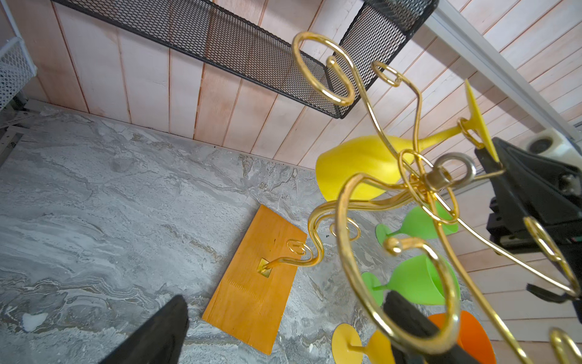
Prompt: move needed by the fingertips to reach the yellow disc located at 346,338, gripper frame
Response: 11.7 centimeters to the right, 33.1 centimeters down, 16.3 centimeters forward

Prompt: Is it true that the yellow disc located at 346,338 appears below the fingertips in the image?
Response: yes

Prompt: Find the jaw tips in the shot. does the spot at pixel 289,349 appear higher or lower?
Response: lower

